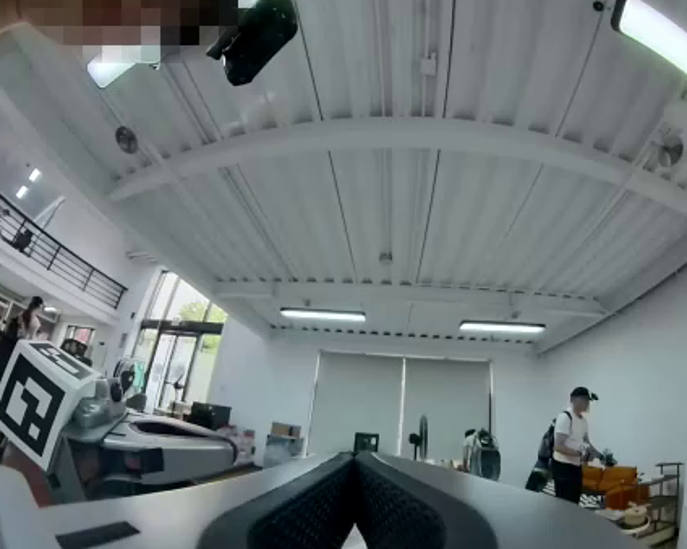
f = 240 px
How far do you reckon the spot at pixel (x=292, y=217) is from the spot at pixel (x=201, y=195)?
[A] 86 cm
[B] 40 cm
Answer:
[A]
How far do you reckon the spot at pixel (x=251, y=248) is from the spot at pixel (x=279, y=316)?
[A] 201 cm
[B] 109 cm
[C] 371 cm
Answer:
[A]
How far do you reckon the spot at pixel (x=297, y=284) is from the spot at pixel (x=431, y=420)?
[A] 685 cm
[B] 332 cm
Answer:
[B]
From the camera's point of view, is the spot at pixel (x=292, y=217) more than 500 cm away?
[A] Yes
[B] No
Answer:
[B]
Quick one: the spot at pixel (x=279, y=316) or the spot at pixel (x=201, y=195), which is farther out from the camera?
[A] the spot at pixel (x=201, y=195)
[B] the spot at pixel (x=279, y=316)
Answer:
[B]
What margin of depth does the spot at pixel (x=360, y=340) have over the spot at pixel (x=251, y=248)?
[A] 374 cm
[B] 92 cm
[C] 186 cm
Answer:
[C]
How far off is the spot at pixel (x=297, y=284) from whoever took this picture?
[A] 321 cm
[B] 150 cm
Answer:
[A]
